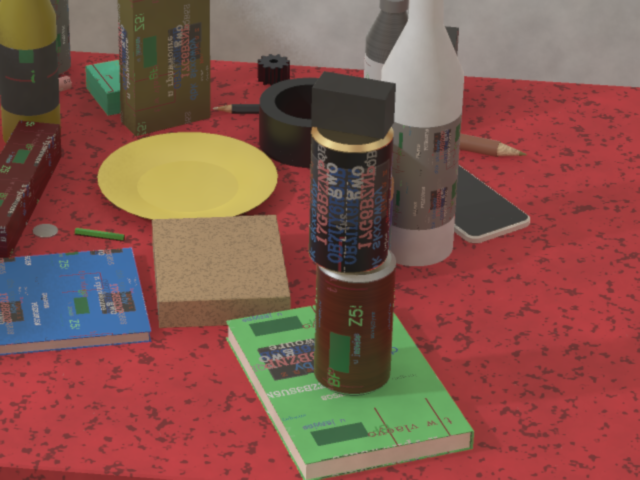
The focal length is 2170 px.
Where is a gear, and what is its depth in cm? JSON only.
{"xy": [273, 69], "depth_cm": 234.5}
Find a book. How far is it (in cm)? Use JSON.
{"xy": [339, 420], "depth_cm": 181.2}
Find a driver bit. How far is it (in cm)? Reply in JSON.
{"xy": [99, 234], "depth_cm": 208.0}
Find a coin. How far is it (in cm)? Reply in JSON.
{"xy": [45, 231], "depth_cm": 208.7}
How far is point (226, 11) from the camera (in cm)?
267.6
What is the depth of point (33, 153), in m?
2.14
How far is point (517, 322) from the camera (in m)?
1.98
